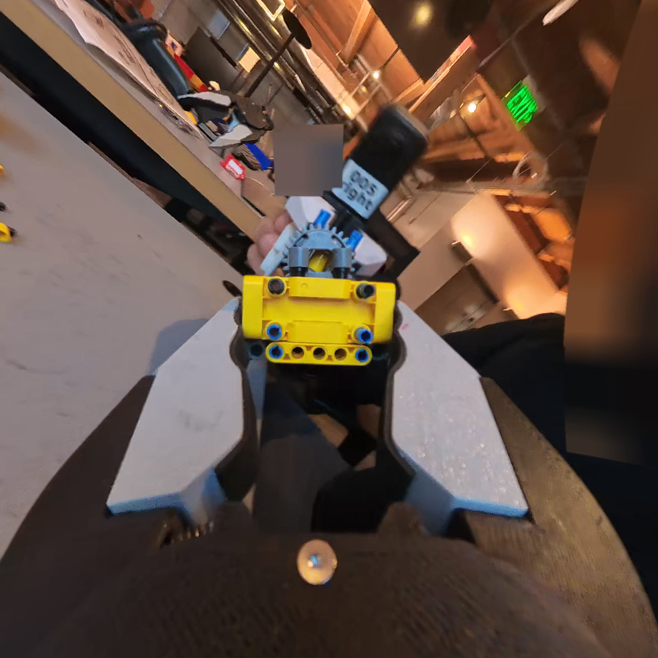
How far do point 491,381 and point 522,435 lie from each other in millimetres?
18

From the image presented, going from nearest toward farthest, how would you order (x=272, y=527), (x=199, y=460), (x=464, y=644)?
(x=464, y=644)
(x=199, y=460)
(x=272, y=527)

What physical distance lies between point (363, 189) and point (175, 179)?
30.6 centimetres

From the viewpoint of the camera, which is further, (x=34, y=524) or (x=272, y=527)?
(x=272, y=527)

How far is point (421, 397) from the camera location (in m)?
0.084

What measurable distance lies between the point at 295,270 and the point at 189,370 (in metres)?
0.063

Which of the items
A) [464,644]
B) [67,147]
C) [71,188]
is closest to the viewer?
[464,644]

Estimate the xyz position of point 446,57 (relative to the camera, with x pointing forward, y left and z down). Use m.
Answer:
(3.212, -1.118, -2.602)

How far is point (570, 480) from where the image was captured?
6.6cm

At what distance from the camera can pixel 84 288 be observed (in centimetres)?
21.0

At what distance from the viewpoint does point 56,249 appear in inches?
8.57

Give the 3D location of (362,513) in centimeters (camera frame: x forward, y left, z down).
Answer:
(30.0, -3.0, 16.9)

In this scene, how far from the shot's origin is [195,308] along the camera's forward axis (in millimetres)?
305

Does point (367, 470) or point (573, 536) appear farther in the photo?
point (367, 470)

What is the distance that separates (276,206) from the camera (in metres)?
0.564

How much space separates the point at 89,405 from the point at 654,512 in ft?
1.103

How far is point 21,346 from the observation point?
0.150 metres

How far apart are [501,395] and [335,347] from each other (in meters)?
0.061

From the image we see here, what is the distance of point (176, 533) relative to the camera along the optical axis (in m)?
0.061

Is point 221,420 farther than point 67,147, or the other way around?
point 67,147

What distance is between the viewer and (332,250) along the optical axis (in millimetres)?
136

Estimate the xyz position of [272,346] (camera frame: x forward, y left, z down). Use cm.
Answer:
(12.7, 2.2, 0.7)

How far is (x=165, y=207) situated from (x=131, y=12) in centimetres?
343.0
